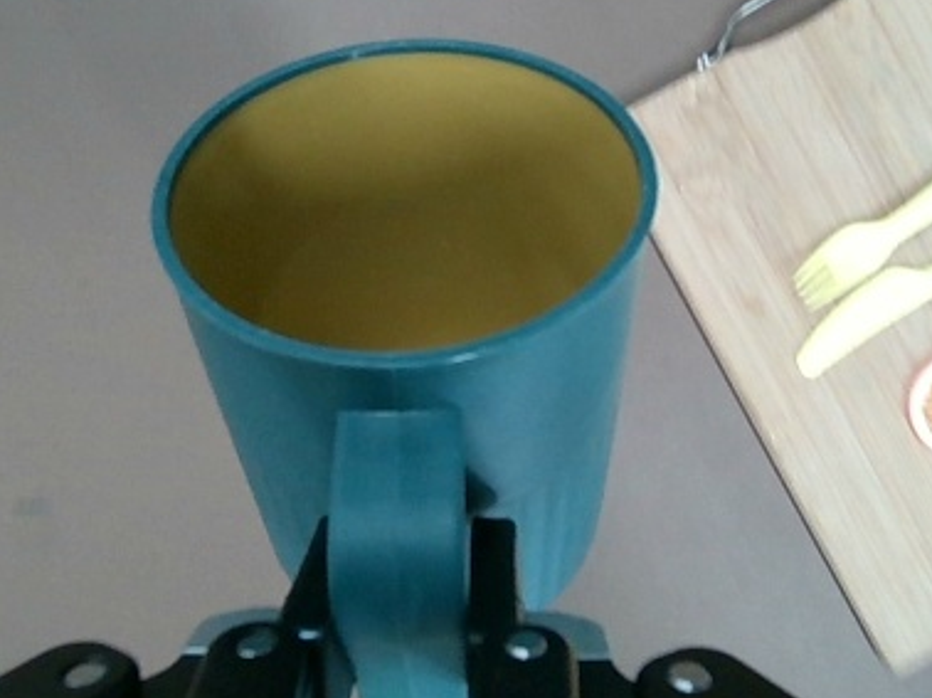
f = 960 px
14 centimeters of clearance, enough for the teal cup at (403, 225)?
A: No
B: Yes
B

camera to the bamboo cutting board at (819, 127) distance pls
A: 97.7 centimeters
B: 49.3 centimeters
B

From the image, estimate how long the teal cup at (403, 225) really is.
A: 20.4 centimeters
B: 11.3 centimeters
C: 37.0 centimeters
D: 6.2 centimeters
B

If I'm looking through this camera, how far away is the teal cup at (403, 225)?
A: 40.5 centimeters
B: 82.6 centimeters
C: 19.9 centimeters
C

